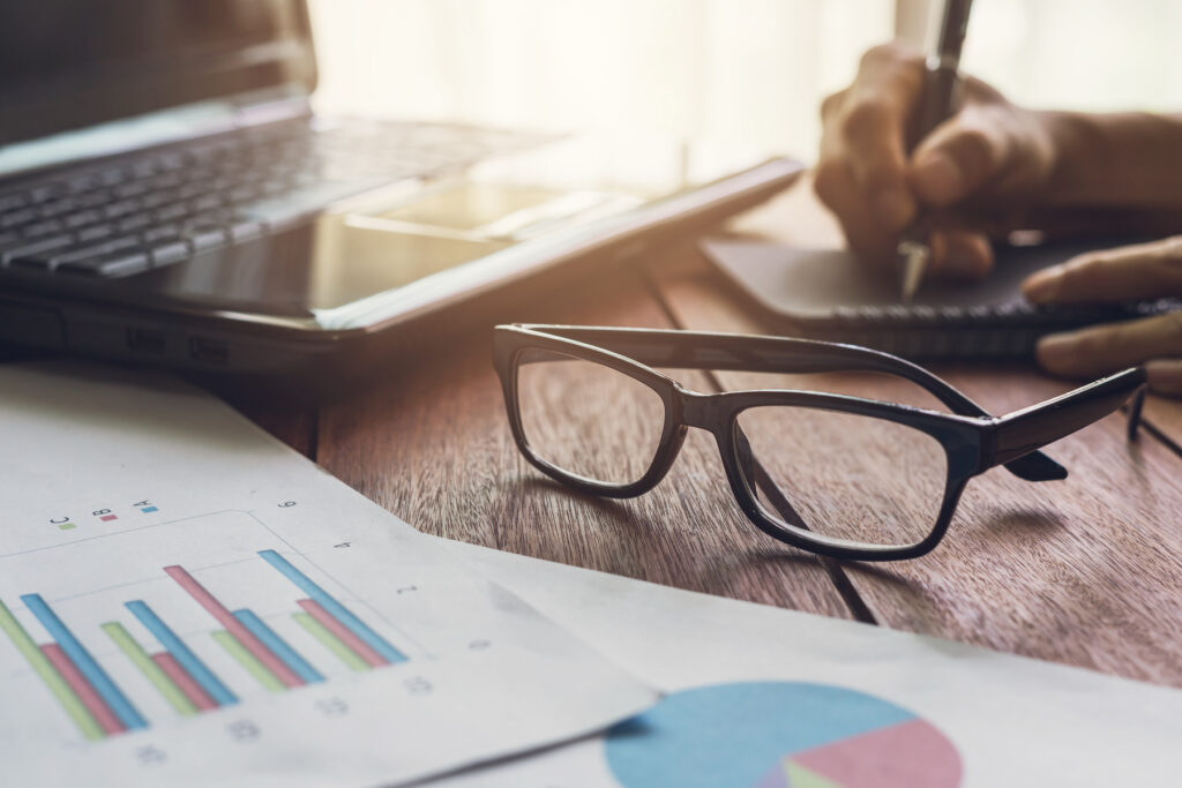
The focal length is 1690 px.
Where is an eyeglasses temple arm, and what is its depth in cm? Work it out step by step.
Location: (785, 362)
Edge pixels: (525, 325), (1064, 472)
Span in the image = √((1064 - 525)² + (472 - 325)²) = 559 px
True span ≈ 13.0 cm
Distance = focal length · true span / span in the image = 1690 · 13.0 / 559 = 39.3 cm
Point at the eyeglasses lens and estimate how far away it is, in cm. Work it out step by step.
Location: (843, 475)
Edge pixels: (737, 447), (942, 498)
Span in the image = √((942 - 737)² + (498 - 447)²) = 211 px
True span ≈ 5.0 cm
Distance = focal length · true span / span in the image = 1690 · 5.0 / 211 = 40.0 cm
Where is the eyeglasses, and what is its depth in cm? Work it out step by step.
Location: (777, 434)
Edge pixels: (507, 396), (1131, 438)
Span in the image = √((1131 - 507)² + (438 - 396)²) = 625 px
True span ≈ 14.5 cm
Distance = focal length · true span / span in the image = 1690 · 14.5 / 625 = 39.2 cm
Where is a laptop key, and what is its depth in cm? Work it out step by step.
Location: (109, 264)
Edge pixels: (58, 269), (149, 260)
Span in the image = √((149 - 58)² + (269 - 260)²) = 91 px
True span ≈ 2.4 cm
Distance = focal length · true span / span in the image = 1690 · 2.4 / 91 = 44.6 cm
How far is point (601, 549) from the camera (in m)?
0.359
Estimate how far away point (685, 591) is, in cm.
34.0
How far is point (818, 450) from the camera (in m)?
0.411
